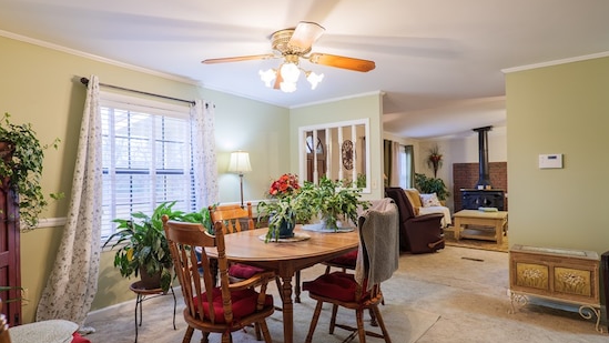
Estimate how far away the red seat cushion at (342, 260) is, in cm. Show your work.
Edges: (326, 263), (356, 263)
Physical size ≈ 26.2 cm
Apparent size = 356 − 326 = 30 px
Focal length ≈ 330 px
Depth = focal length × physical size / apparent size = 330 × 26.2 / 30 = 288.2 cm
